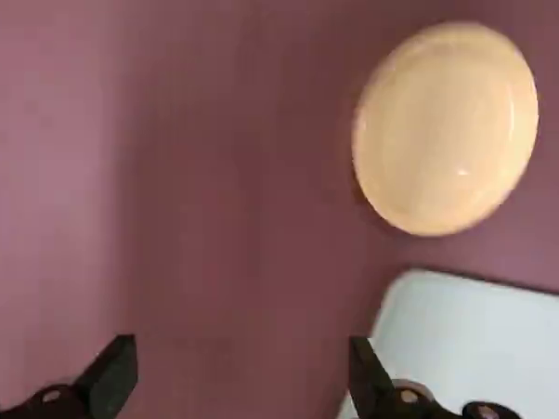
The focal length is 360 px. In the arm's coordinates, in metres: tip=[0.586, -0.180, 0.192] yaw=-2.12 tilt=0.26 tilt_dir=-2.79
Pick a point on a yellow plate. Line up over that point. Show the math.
Yellow plate: at (446, 119)
Spot straight below the gripper: (215, 220)
Gap right in the image ≈ 0.227 m
Gap up in the image ≈ 0.091 m
Image right, in the arm's axes = (cos(yaw), sin(yaw)) = (cos(-2.12), sin(-2.12)) = (-0.522, -0.853)
Image up, in the arm's axes = (-sin(yaw), cos(yaw)) = (0.853, -0.522)
Move = gap right × image right + gap up × image up = 0.227 × (-0.522, -0.853) + 0.091 × (0.853, -0.522) = (-0.041, -0.241) m
Goal = tip + move = (0.586, -0.180) + (-0.041, -0.241) = (0.545, -0.421) m
Distance to move = √((-0.041)² + (-0.241)²) = 0.244 m
Lined up before the move (within 0.02 m)? 0.244 ≥ 0.02, so no
